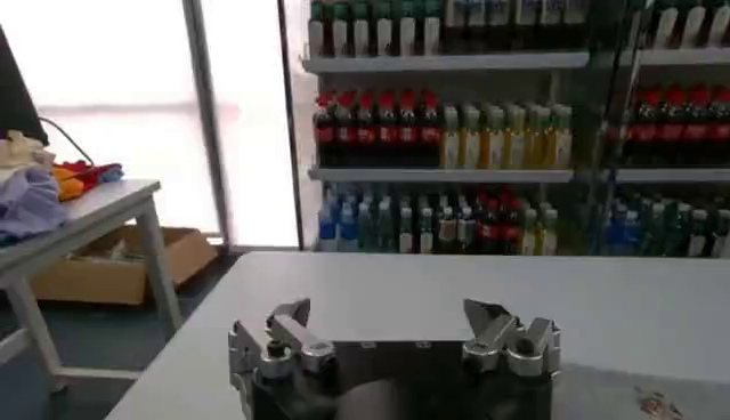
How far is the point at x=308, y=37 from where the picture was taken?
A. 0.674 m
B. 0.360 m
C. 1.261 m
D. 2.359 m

C

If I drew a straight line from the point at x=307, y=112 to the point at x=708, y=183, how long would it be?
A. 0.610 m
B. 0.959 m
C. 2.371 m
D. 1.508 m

D

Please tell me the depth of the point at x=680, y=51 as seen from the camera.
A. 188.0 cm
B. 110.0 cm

B

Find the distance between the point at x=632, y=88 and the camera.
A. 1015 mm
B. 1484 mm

A

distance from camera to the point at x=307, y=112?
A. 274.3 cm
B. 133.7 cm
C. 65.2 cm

B

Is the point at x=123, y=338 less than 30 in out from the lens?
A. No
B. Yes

A

